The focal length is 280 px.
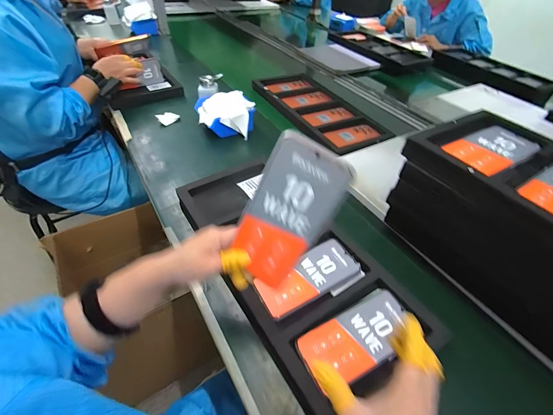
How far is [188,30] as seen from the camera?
5.575 ft

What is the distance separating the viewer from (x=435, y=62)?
1239 millimetres

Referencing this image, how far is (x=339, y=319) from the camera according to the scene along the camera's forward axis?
0.40m

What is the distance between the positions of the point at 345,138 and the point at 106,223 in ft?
2.48

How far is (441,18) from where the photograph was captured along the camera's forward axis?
149.7cm

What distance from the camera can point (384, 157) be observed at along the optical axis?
2.385ft

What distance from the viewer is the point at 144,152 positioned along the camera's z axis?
27.85 inches

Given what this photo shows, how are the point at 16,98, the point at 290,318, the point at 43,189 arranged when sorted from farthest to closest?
the point at 43,189, the point at 16,98, the point at 290,318

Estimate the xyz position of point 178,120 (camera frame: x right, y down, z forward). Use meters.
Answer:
(-0.284, -0.251, 0.801)

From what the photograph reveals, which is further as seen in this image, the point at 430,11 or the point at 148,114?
the point at 430,11

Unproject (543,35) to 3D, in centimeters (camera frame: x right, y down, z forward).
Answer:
(171.1, -110.3, 177.7)

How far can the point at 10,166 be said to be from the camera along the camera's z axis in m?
0.83

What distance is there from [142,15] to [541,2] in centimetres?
234.1

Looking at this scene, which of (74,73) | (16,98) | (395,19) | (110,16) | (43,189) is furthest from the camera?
(395,19)

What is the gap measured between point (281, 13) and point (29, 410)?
253.1 cm

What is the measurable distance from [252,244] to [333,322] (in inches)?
7.21

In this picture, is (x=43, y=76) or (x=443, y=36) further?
(x=443, y=36)

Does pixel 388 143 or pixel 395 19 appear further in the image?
pixel 395 19

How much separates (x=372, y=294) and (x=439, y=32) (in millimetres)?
1715

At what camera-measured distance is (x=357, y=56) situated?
1247 mm

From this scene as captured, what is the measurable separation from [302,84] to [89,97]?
67.4 centimetres

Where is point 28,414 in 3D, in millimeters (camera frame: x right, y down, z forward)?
(-167, 140, 186)

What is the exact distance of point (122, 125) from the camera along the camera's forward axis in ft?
2.67
